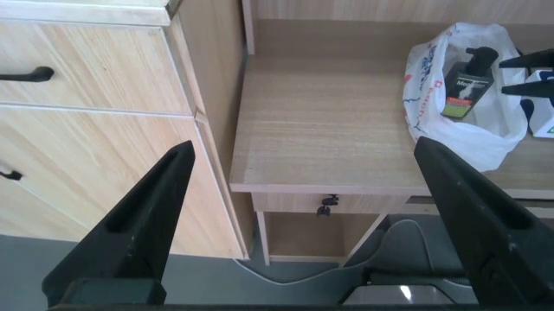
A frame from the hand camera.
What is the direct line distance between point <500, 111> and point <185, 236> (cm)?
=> About 76.4 centimeters
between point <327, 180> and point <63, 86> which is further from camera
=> Point <327, 180>
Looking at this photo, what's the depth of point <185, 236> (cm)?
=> About 80.5 centimeters
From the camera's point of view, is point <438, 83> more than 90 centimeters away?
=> No
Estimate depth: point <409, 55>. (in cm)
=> About 59.6 centimeters
